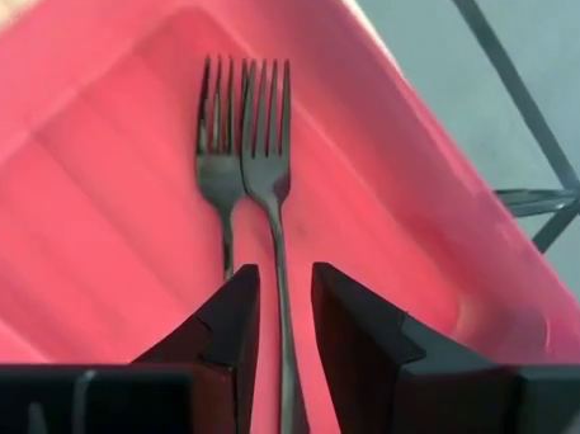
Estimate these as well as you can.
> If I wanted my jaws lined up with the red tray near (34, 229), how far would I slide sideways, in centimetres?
left: 10.4 cm
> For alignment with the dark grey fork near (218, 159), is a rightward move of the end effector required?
no
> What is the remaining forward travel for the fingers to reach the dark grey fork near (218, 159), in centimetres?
roughly 9.4 cm
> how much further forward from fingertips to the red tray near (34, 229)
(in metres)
roughly 0.066 m
